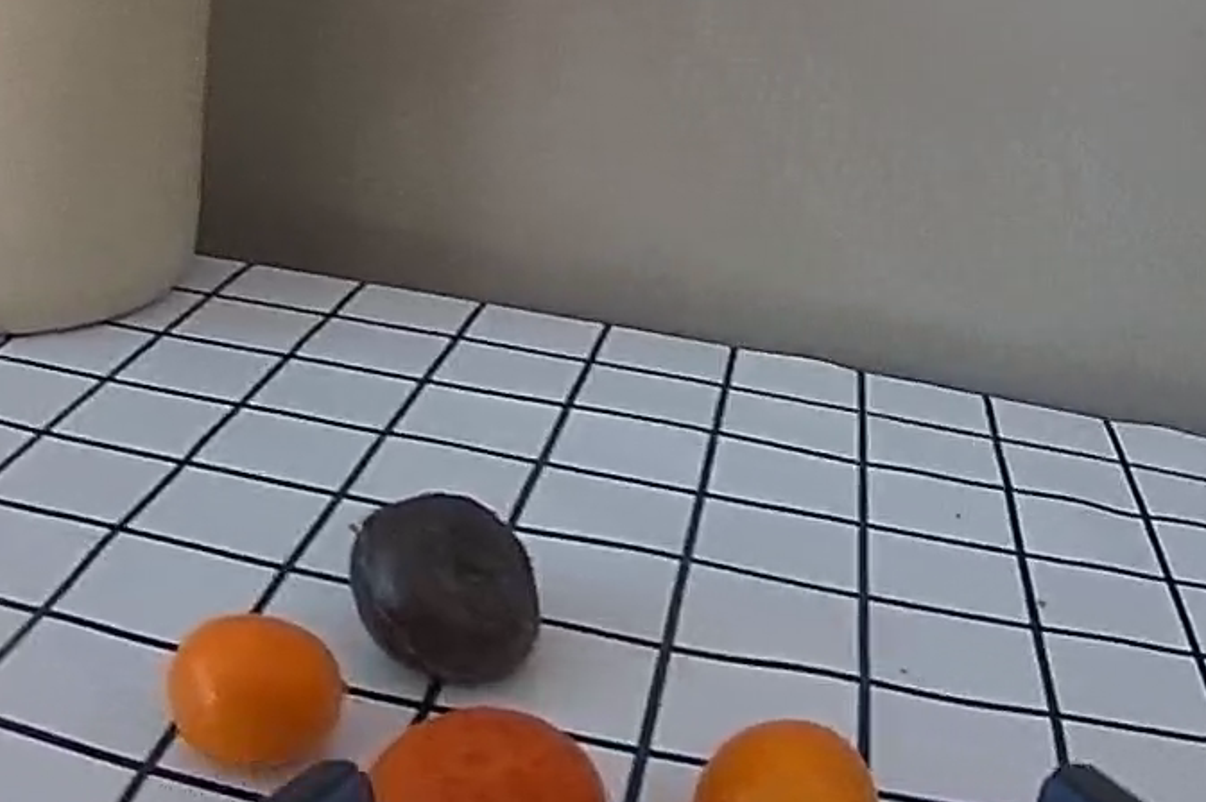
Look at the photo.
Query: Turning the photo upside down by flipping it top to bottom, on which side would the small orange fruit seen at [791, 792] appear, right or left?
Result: right
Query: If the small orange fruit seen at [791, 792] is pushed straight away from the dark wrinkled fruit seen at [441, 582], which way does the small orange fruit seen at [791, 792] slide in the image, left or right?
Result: right
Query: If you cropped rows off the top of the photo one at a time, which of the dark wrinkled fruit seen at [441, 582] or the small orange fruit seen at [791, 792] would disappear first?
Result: the dark wrinkled fruit
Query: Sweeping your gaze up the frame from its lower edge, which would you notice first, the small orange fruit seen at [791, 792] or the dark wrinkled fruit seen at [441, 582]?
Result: the small orange fruit
